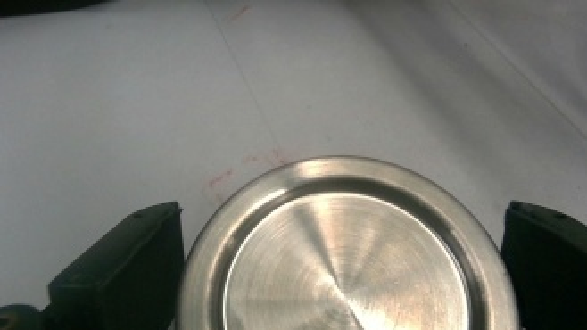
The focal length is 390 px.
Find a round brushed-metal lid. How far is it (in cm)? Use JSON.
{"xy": [347, 311], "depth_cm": 8.1}
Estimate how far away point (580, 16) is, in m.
0.154
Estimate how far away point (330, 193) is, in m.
0.094
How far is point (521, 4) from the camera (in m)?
0.158
